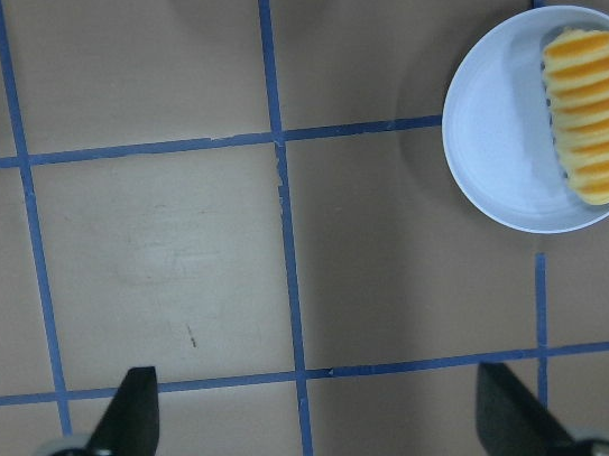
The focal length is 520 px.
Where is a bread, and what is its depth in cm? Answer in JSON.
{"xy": [591, 113], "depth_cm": 44.0}
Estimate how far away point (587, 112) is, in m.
0.442
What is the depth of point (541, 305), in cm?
51.2
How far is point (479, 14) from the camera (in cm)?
47.1
